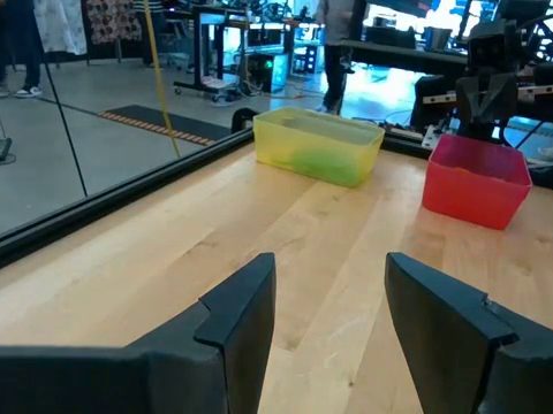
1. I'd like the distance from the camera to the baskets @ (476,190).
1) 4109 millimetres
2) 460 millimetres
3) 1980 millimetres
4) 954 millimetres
2)
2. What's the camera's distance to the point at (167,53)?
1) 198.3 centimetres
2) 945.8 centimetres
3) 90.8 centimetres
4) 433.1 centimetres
4)
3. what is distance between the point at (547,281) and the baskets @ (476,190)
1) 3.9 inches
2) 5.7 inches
2)
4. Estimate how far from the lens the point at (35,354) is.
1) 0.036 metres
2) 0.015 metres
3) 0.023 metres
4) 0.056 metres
1)
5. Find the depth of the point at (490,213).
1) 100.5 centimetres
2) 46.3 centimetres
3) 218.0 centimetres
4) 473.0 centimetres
2)
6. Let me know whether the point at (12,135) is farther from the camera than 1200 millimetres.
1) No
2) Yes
2)
